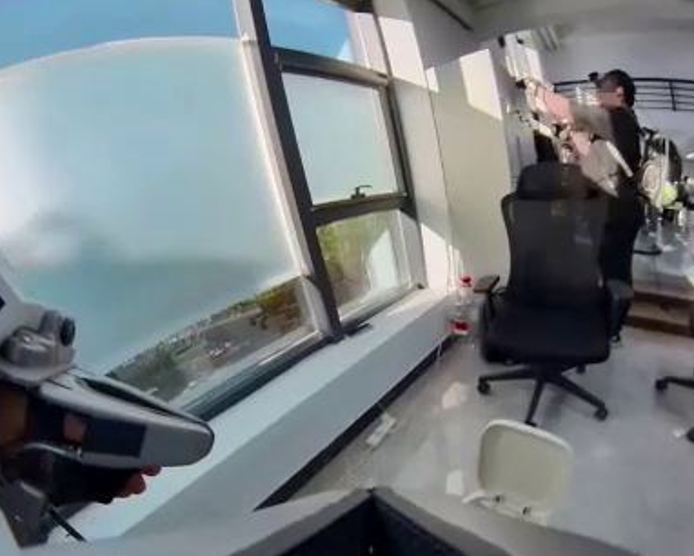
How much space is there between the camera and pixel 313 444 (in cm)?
101.5

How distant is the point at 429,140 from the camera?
1.70 m

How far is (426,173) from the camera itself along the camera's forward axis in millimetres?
1791

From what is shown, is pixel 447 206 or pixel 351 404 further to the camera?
pixel 447 206

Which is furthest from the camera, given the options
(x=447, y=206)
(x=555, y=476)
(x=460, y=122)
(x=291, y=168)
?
(x=447, y=206)

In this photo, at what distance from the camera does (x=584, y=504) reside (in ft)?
1.74

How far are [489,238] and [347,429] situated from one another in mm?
1365

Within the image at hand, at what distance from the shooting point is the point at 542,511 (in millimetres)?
337

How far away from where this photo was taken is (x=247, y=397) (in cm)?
111.6

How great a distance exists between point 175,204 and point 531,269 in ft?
5.25

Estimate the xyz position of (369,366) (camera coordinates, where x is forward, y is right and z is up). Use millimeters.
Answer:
(1252, 105, -415)

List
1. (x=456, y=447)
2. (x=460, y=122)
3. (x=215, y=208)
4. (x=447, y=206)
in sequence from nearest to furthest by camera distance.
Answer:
(x=456, y=447)
(x=215, y=208)
(x=460, y=122)
(x=447, y=206)

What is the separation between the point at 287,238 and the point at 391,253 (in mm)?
841

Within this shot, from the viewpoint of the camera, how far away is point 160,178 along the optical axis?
101.1 centimetres

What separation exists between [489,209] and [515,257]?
1.338 ft

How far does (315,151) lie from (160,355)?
3.978 ft

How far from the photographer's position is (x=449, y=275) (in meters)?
1.77

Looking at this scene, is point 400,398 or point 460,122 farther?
point 460,122

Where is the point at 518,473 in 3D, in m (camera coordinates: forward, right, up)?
(0.383, 0.339, -0.366)

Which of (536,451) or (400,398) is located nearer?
(536,451)

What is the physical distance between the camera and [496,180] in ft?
4.81

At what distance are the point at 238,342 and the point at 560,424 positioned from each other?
5.112ft

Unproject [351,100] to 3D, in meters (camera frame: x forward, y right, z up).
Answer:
(1.610, 0.011, 1.070)
